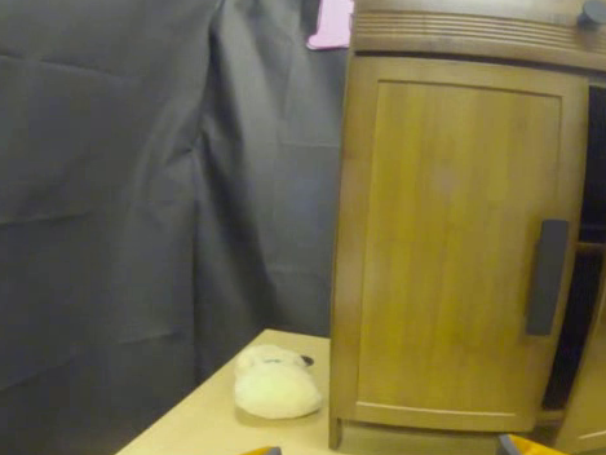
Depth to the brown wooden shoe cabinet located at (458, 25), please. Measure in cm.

Depth: 43.0cm.

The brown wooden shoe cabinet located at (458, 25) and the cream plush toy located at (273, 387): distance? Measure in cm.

About 68.9cm, straight-line.

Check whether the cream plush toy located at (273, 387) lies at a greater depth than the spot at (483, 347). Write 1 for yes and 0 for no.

1

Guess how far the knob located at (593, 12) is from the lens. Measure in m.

About 0.337m.

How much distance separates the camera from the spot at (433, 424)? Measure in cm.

Depth: 51.3cm.

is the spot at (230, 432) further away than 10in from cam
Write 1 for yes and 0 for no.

1

